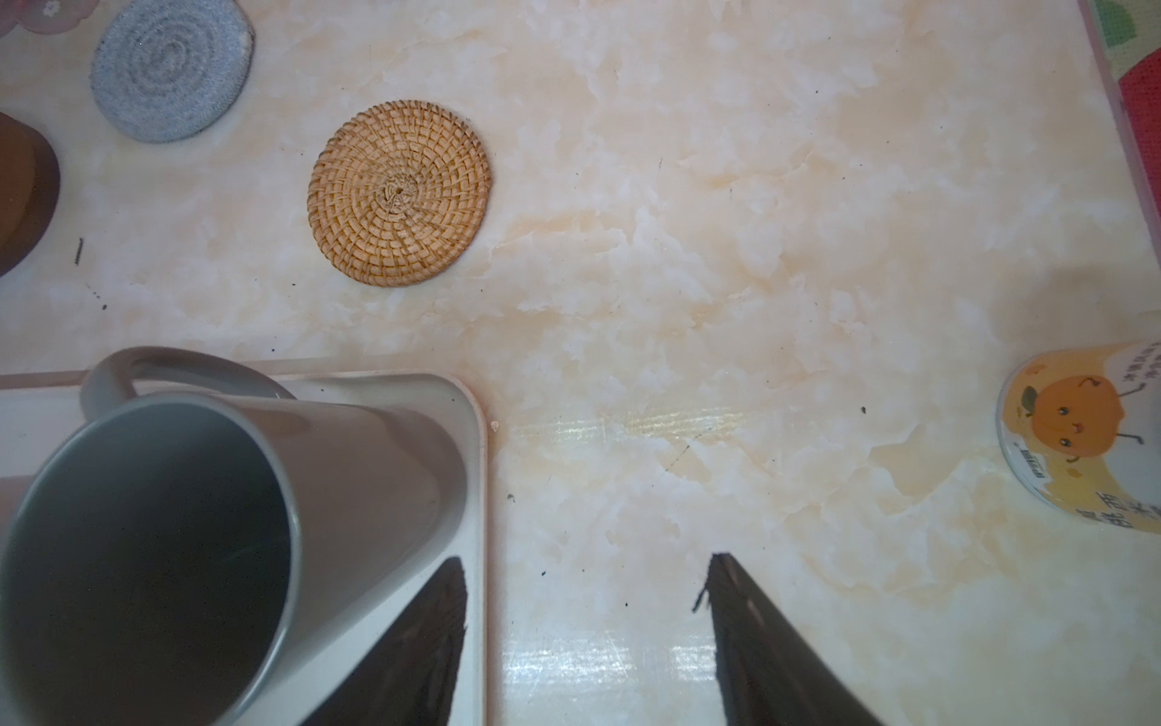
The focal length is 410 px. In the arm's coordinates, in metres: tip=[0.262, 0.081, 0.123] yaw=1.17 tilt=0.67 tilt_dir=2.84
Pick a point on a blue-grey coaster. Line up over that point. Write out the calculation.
Blue-grey coaster: at (171, 58)
Going straight down, the gripper lands at: (599, 499)
Error right in the picture ≈ -0.269 m
Error up in the picture ≈ 0.251 m
Picture right, in the arm's axes = (cos(yaw), sin(yaw)) = (cos(1.17), sin(1.17)) = (0.390, 0.921)
Picture up, in the arm's axes = (-sin(yaw), cos(yaw)) = (-0.921, 0.390)
Move = error right · picture right + error up · picture up = -0.269 · (0.390, 0.921) + 0.251 · (-0.921, 0.390) = (-0.336, -0.150) m
New position = tip + move = (0.262, 0.081) + (-0.336, -0.150) = (-0.074, -0.069) m
Distance to move = √((-0.336)² + (-0.150)²) = 0.368 m
Lined up already (within 0.02 m)? 0.368 ≥ 0.02, so no
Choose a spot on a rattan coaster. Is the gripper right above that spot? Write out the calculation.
Rattan coaster: at (401, 179)
Going straight down, the gripper lands at: (599, 499)
Error right in the picture ≈ -0.112 m
Error up in the picture ≈ 0.167 m
Picture right, in the arm's axes = (cos(yaw), sin(yaw)) = (cos(1.17), sin(1.17)) = (0.390, 0.921)
Picture up, in the arm's axes = (-sin(yaw), cos(yaw)) = (-0.921, 0.390)
Move = error right · picture right + error up · picture up = -0.112 · (0.390, 0.921) + 0.167 · (-0.921, 0.390) = (-0.197, -0.038) m
New position = tip + move = (0.262, 0.081) + (-0.197, -0.038) = (0.065, 0.043) m
Distance to move = √((-0.197)² + (-0.038)²) = 0.201 m
Lined up (within 0.02 m)? 0.201 ≥ 0.02, so no
